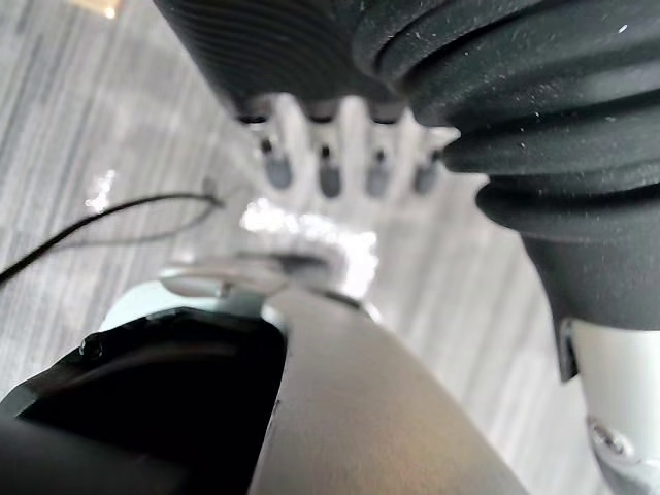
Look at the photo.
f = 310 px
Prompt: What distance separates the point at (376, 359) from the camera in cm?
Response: 15.2

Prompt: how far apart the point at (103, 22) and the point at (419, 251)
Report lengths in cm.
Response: 68.0

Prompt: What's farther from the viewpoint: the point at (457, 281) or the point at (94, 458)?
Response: point at (457, 281)

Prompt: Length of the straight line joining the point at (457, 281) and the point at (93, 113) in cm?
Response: 73.5

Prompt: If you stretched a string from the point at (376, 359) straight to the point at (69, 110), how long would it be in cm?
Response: 66.9

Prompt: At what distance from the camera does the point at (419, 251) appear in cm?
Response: 62.5

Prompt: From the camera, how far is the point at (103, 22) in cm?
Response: 51.3

